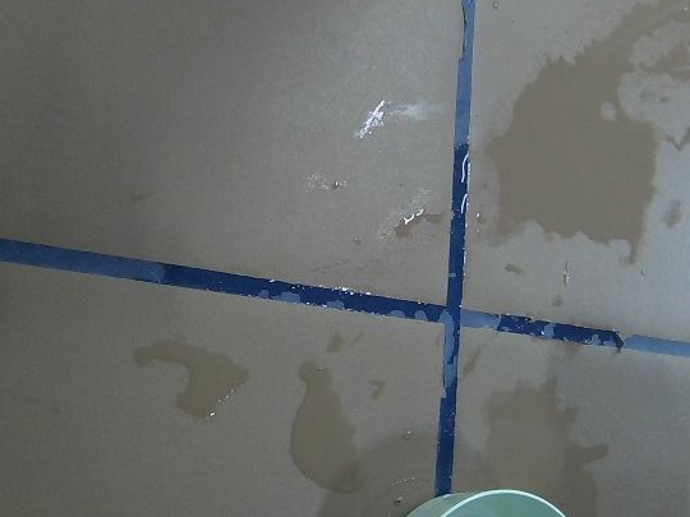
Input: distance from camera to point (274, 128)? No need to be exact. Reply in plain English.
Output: It's roughly 12in from the lens.
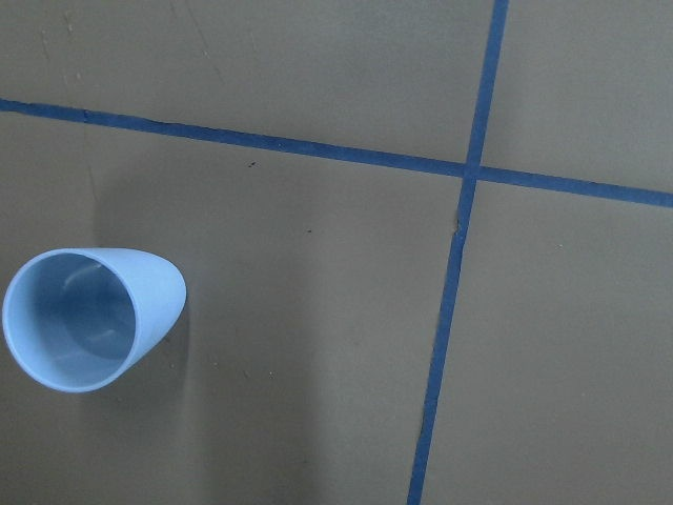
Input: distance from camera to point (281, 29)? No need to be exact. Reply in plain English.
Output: It's roughly 14in from the lens.
